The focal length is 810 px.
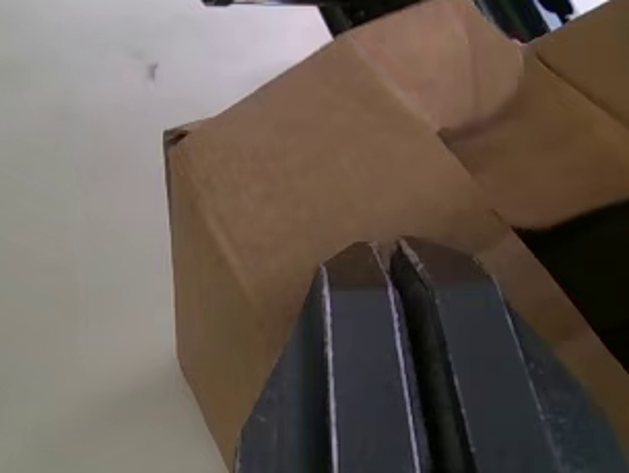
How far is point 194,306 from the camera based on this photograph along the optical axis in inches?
5.19

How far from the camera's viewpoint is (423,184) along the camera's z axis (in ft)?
0.369

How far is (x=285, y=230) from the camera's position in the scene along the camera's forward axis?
11.2cm

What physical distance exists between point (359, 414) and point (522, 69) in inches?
3.40

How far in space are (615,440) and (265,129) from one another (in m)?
0.070

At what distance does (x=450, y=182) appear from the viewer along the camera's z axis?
0.368ft

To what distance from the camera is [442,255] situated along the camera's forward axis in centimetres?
9.8

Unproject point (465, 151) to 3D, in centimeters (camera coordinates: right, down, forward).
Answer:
(2.3, -1.3, 12.4)

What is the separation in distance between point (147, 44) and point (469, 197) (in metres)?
0.133

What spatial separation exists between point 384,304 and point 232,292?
3.7 cm

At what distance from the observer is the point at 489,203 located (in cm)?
11.1

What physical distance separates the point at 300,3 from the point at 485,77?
4.8 centimetres

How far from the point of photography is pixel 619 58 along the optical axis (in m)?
0.124

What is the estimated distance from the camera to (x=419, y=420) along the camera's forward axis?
2.62 inches

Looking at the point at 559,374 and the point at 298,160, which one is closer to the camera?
the point at 559,374

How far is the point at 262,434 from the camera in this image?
6.6 cm

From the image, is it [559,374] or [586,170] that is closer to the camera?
[559,374]

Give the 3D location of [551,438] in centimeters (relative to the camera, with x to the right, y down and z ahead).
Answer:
(1.9, 1.6, 6.5)

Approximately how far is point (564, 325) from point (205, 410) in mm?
77

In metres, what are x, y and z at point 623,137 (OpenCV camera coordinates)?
(0.048, -0.015, 0.125)

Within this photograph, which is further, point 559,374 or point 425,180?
point 425,180
